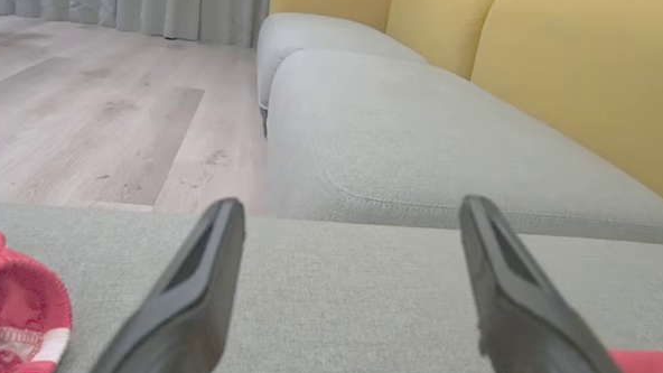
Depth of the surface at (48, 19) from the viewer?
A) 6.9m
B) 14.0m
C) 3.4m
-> C)
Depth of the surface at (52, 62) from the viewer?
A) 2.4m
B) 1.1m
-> A)
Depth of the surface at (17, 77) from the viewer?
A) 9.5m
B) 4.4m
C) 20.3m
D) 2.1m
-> D)
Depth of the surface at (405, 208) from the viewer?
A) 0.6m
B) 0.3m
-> A)
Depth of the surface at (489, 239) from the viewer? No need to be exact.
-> 0.1m
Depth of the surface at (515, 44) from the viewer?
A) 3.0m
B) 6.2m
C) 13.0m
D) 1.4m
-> D)
